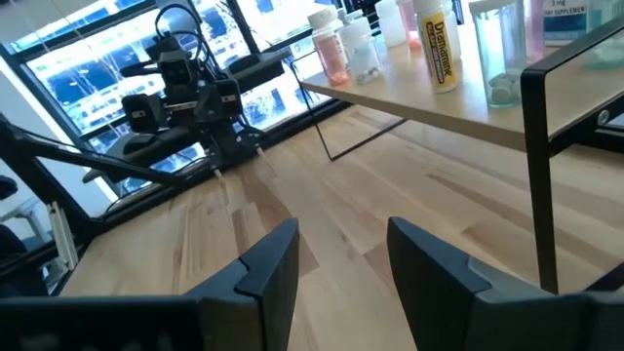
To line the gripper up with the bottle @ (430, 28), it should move 6.7 centimetres to the right and 7.5 centimetres up.
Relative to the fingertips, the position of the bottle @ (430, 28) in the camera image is higher.
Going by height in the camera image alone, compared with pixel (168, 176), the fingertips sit lower.
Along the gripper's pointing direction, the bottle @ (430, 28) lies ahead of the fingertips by 14.4 centimetres.
